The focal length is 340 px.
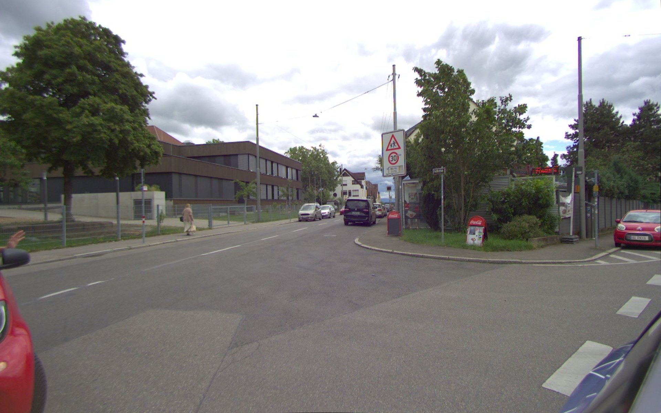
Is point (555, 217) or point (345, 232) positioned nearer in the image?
point (555, 217)

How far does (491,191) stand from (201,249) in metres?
12.8

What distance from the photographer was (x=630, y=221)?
13426mm

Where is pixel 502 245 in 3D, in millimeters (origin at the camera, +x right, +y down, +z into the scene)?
(5867, 1392, 11398)

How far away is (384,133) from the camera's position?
623 inches

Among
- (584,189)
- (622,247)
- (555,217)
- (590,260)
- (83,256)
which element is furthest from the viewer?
(584,189)

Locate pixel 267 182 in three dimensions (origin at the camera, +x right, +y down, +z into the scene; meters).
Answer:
(-9.33, -3.14, 54.30)

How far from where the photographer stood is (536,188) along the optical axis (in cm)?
1384

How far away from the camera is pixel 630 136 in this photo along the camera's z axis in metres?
36.1

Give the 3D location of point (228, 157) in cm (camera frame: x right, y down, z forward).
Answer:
(-1397, -625, 4896)

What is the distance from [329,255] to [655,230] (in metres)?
12.3

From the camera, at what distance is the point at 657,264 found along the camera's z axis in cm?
886

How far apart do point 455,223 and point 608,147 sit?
33.4 m

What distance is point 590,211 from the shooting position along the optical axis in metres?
16.5

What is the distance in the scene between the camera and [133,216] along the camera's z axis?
29.3 metres

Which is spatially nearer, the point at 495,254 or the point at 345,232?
the point at 495,254

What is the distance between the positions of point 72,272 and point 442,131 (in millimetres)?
12478

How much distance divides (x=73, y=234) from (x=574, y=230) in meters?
22.1

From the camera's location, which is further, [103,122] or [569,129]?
[569,129]

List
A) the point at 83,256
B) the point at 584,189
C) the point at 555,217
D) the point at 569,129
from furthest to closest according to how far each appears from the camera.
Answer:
the point at 569,129 > the point at 584,189 > the point at 555,217 > the point at 83,256

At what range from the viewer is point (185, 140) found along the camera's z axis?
53.5 m

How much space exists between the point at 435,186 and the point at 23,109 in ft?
61.6

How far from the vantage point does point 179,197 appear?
3267cm
